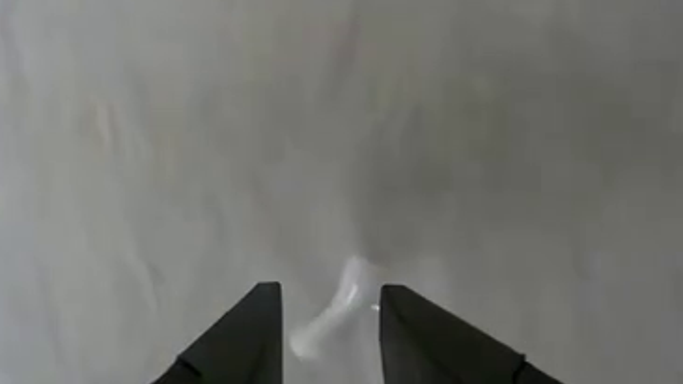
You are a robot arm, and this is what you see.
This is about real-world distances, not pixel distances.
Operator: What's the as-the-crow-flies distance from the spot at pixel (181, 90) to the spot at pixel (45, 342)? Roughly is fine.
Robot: approx 67 millimetres
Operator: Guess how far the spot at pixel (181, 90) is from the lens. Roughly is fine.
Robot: It's about 115 millimetres away.
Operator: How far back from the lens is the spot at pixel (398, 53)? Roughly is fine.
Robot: I'd say 115 millimetres.
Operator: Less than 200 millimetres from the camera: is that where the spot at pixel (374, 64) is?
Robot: Yes
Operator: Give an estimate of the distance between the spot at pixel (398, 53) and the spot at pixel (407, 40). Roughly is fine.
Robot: That's roughly 3 millimetres.
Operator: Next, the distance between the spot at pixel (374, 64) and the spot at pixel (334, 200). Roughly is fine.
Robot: Somewhere around 28 millimetres.
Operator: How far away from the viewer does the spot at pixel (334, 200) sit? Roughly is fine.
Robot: Approximately 123 millimetres.
